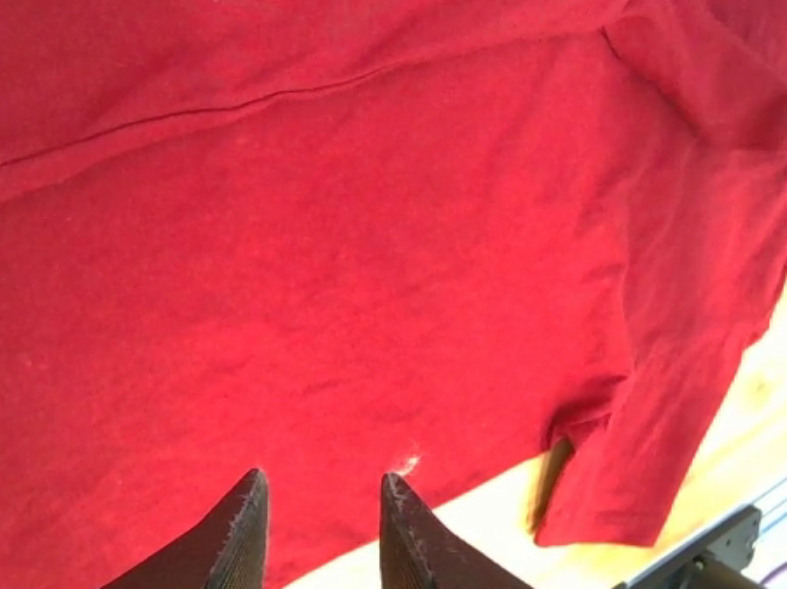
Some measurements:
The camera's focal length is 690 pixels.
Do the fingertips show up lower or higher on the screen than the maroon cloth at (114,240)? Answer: lower
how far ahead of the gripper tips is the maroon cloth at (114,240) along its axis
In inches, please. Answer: ~5.1 in
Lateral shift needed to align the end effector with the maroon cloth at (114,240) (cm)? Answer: left 7.9 cm
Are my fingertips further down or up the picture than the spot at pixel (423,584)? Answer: up
